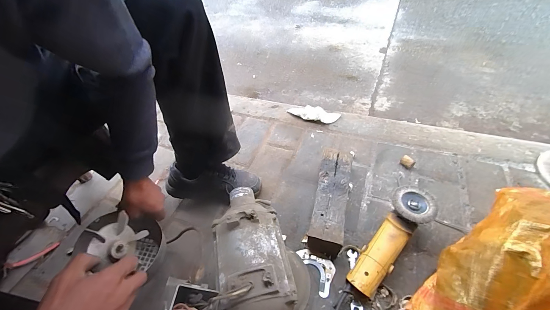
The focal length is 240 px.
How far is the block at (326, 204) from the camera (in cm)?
65.7
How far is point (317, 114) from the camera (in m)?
0.929
